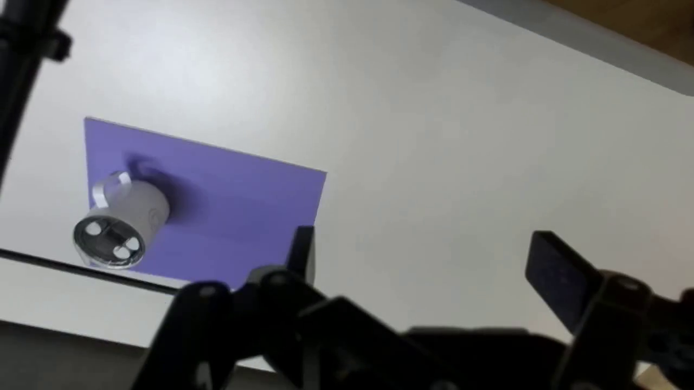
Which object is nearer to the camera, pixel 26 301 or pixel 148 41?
pixel 148 41

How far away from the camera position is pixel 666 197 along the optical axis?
24.19 inches

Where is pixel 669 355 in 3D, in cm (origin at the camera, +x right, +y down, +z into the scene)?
(9.2, 4.6, 11.4)

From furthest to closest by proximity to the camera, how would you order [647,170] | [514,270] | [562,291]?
[514,270], [647,170], [562,291]

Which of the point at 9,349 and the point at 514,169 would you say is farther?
the point at 9,349

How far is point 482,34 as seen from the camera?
47.9cm

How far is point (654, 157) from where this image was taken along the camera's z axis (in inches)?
22.69

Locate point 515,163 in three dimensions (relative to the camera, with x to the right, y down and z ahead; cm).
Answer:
(23.9, -4.9, 57.3)

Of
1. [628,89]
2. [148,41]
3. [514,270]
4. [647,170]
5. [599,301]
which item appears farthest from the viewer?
[514,270]

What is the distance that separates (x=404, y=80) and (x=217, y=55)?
233 mm

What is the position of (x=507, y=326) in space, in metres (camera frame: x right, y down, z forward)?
(0.301, 0.247, 0.757)

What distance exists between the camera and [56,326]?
720 millimetres

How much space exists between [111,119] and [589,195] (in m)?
0.689

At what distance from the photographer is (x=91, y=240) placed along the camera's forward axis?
511 millimetres

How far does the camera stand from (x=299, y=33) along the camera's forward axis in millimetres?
473

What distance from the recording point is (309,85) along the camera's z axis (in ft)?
1.661

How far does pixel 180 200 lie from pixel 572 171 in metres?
0.579

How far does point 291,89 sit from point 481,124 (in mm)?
257

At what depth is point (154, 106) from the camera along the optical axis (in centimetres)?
51.4

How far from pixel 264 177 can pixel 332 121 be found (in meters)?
0.131

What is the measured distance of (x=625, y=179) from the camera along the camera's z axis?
0.594 meters

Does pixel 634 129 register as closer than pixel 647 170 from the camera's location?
Yes

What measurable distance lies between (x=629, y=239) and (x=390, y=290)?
40.4cm
